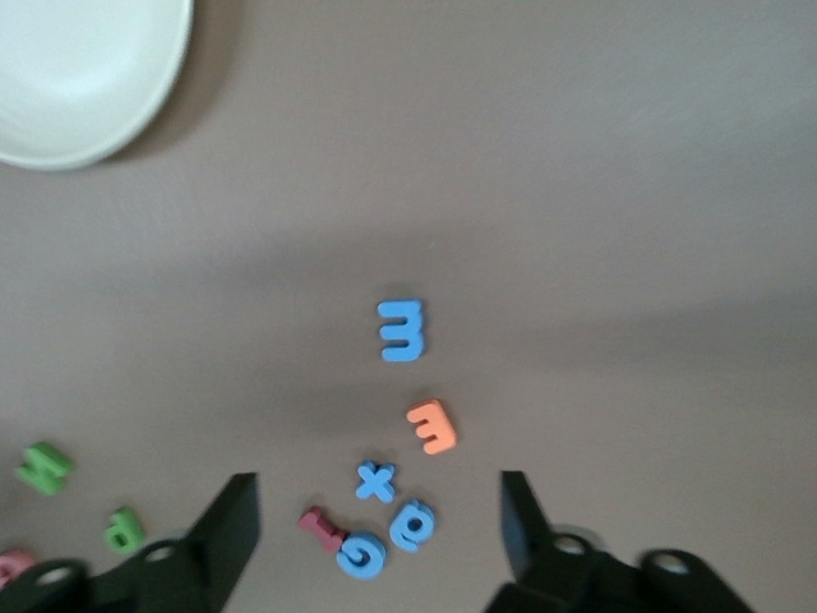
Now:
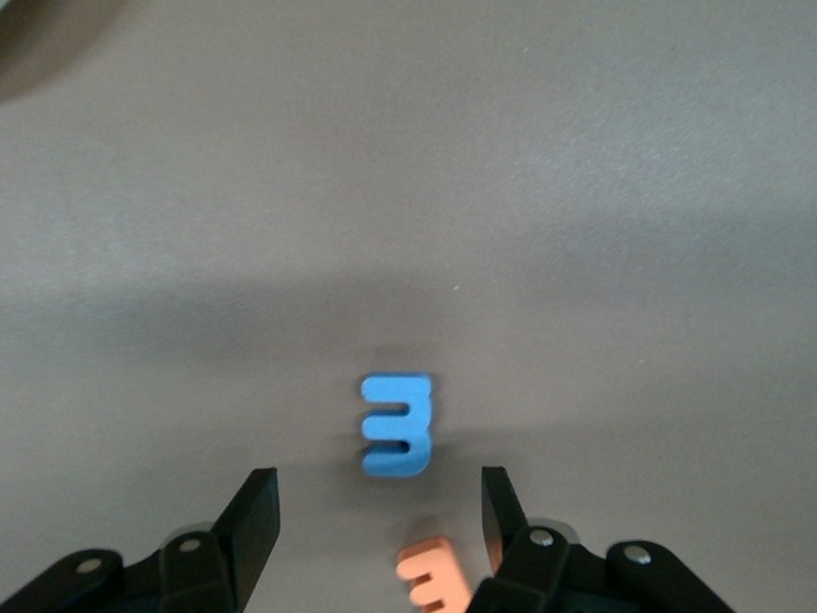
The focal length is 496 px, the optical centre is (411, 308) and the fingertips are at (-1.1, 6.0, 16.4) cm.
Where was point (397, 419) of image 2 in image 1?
[401, 327]
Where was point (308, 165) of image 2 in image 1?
[359, 156]
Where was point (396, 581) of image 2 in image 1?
[408, 426]
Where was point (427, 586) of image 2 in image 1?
[425, 426]
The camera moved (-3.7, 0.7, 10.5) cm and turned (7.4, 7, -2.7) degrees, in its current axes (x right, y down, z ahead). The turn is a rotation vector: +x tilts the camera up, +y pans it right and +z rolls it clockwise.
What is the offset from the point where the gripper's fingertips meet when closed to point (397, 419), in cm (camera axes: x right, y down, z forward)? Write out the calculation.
Same point in image 1: (401, 327)
Lens distortion: small
With the camera's turn undone = (401, 327) rotated by (-7.4, -7, 2.7) degrees = (337, 390)
Parallax in x = 337 - 397 = -60 px
Pixels from centre = 337 - 411 = -74 px
Depth = (focal length * move right - pixels from centre * move ahead) / parallax = (496 * (-3.7) - (-74) * 10.5) / (-60) = (-1835.2 - (-777)) / (-60) = -1058.2 / (-60) = 17.6 cm
Right of the camera = (x - centre x) * depth / focal length = (397 - 411) * 17.6 / 496 = -0.5 cm
Down from the camera = (y - centre y) * depth / focal length = (419 - 308) * 17.6 / 496 = 3.9 cm
From the fingertips = (right, down, depth) - fingertips = (-0.5, 3.9, 17.6) - (-1.1, 6.0, 16.4) = (0.6, -2.1, 1.2) cm
Between the fingers? no
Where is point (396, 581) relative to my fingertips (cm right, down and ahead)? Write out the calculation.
Same point in image 1: (408, 426)
Lens distortion: small
With the camera's turn undone = (408, 426) rotated by (-7.4, -7, 2.7) degrees = (338, 496)
Parallax in y = 496 - 581 = -85 px
Pixels from centre = 496 - 308 = 188 px
Depth = (focal length * move down - pixels from centre * move ahead) / parallax = (496 * 0.7 - 188 * 10.5) / (-85) = (347.2 - 1974) / (-85) = -1626.8 / (-85) = 19.1 cm
Right of the camera = (x - centre x) * depth / focal length = (396 - 411) * 19.1 / 496 = -0.6 cm
Down from the camera = (y - centre y) * depth / focal length = (581 - 308) * 19.1 / 496 = 10.5 cm
From the fingertips = (right, down, depth) - fingertips = (-0.6, 10.5, 19.1) - (-1.1, 6.0, 16.4) = (0.5, 4.5, 2.7) cm
Between the fingers? no
